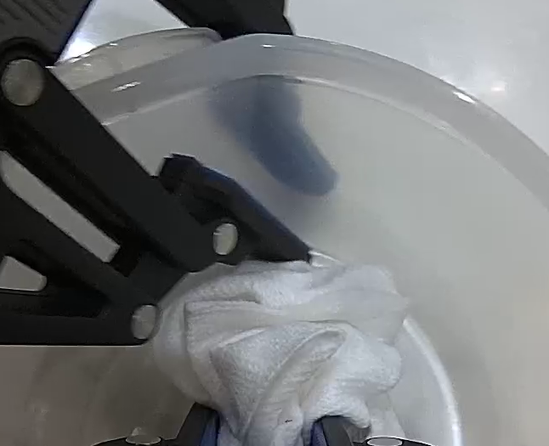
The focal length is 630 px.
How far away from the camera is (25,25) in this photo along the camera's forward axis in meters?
0.08

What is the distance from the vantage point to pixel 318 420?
125 mm

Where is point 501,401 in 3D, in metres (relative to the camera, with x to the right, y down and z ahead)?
(0.074, 0.057, 0.193)

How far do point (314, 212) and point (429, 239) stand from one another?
1.54 inches

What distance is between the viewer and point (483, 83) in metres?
0.23

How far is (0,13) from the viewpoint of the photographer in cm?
7.6

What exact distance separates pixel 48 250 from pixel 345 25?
0.17 m

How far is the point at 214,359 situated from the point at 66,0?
75 millimetres

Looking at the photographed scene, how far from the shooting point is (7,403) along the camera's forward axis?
17.7 centimetres

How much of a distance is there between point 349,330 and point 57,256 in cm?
6.6

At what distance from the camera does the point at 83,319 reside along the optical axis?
10.8cm

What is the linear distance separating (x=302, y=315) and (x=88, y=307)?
51 millimetres

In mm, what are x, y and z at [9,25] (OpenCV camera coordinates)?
(-35, -27, 77)

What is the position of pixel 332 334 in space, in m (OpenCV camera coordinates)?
(0.012, 0.023, 0.133)

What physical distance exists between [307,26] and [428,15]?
51 millimetres

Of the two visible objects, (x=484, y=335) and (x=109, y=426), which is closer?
(x=109, y=426)

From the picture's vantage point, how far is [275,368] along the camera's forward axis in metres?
0.13

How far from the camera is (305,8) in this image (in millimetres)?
237

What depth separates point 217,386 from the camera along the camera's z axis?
126 mm
